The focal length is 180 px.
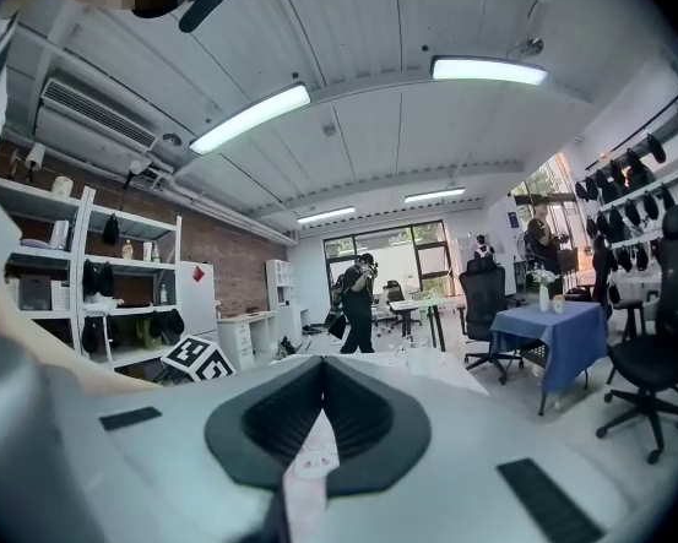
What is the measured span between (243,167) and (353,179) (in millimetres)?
1854

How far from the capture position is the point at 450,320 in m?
3.73

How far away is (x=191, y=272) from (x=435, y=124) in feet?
11.55

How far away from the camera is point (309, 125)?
176.0 cm

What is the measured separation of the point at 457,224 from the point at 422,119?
11.414ft

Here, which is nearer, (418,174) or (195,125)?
(195,125)

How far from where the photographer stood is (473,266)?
1.85m

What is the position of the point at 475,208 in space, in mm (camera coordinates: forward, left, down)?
(4364, -3750, -1661)

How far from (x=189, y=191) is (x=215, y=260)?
128.6 cm

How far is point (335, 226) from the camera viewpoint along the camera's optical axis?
4987mm

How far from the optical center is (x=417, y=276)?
15.386ft

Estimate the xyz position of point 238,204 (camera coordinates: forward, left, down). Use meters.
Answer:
(3.232, 1.987, -1.343)

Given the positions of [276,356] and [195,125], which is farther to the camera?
[276,356]

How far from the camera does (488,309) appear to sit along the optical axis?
171.2 cm

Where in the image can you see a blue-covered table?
(553, 326)

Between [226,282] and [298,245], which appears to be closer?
[226,282]

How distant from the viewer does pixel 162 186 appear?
161.7cm

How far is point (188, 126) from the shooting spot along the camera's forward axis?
1.28 meters
